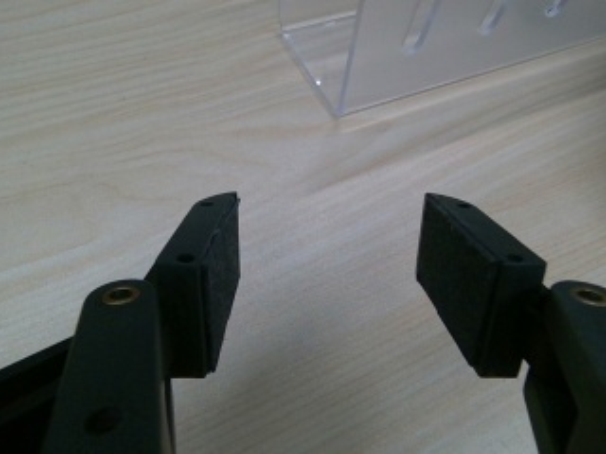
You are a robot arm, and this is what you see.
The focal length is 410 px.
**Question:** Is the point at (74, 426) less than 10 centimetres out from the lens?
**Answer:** Yes.

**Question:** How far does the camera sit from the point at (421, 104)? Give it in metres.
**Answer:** I'd estimate 0.193 metres.

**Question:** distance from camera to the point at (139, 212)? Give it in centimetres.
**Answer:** 15.2 centimetres.

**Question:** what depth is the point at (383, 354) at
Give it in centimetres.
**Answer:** About 13.4 centimetres.

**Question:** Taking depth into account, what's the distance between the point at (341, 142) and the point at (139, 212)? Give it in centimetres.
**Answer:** roughly 8.8 centimetres

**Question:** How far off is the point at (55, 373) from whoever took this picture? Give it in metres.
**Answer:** 0.067 metres or so.

